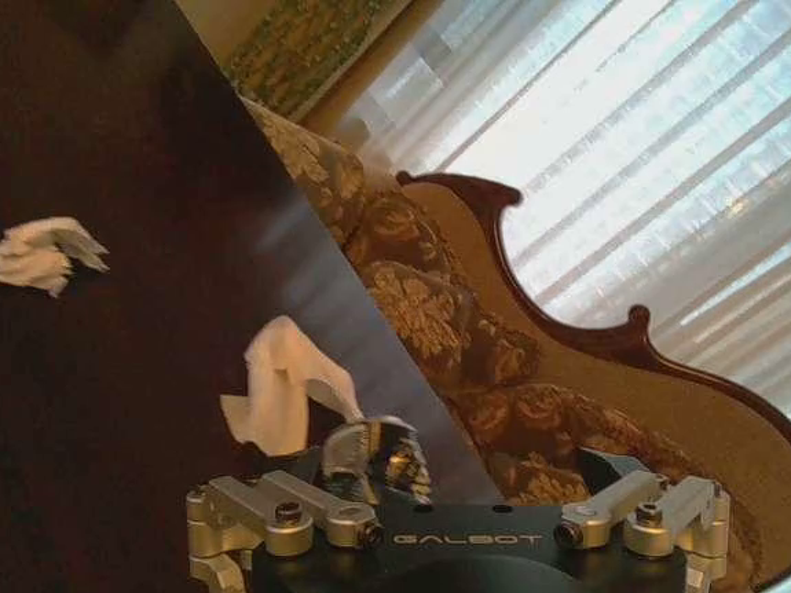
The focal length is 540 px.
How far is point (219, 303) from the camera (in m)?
0.387
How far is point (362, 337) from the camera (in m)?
0.509
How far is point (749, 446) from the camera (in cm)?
144.0
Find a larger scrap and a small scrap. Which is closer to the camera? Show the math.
Larger scrap: pixel (285, 391), depth: about 35.3 cm
Small scrap: pixel (44, 253), depth: about 27.6 cm
Comparison: 27.6 < 35.3
Answer: small scrap
